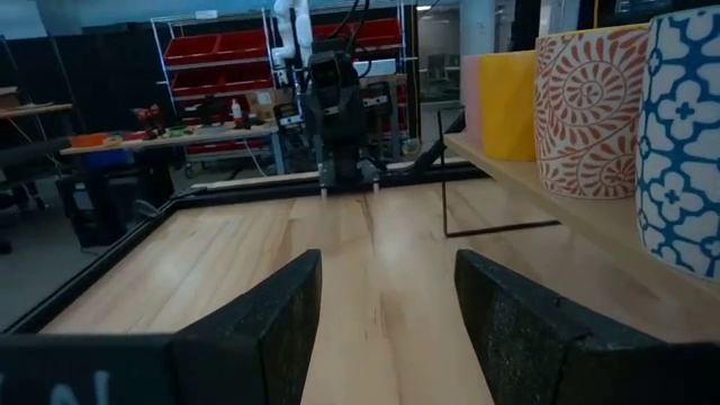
Pixel column 605, row 327 appears at a camera distance of 62 millimetres.
A string stretched from pixel column 277, row 221 to pixel column 663, row 233 would measure 567 millimetres.
The distance between the lens and pixel column 572, row 259 is 447 millimetres.
